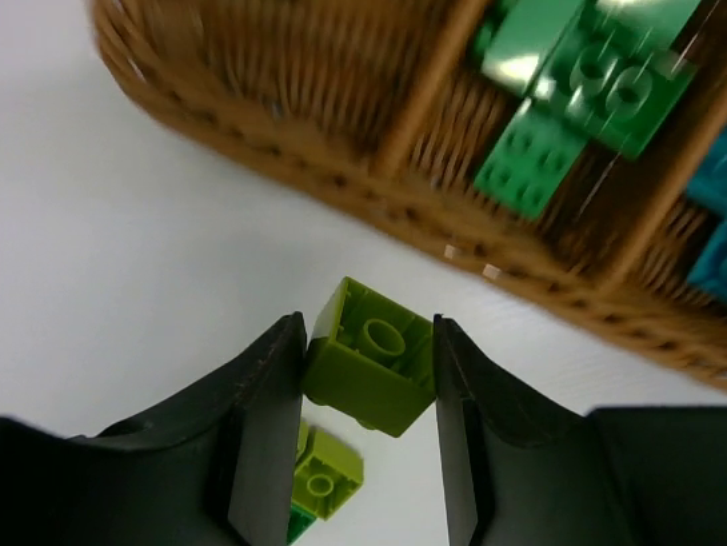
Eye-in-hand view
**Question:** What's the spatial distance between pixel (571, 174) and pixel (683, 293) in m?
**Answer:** 0.081

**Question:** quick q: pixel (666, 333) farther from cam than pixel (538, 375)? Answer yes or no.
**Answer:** no

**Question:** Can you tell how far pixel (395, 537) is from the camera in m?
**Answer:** 0.303

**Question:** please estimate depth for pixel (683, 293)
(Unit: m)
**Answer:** 0.234

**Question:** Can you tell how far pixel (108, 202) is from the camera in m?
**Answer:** 0.236

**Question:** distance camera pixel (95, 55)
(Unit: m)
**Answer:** 0.215

